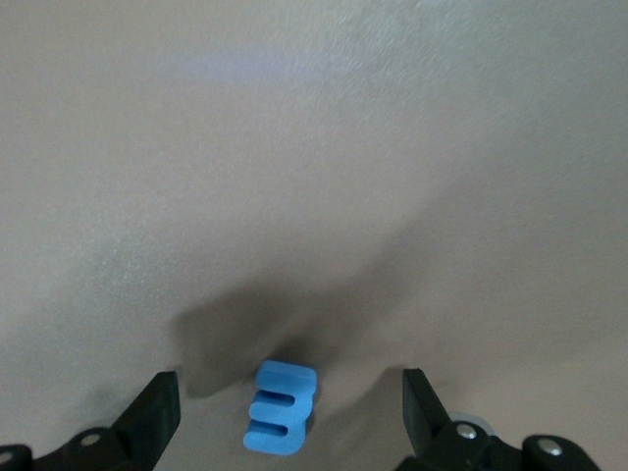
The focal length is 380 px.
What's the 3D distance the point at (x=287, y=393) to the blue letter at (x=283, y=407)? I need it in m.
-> 0.006 meters
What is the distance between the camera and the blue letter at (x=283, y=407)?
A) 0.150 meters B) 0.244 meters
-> A
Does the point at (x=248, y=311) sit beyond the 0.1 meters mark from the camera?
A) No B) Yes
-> B
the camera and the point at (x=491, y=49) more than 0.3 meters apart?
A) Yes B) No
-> B
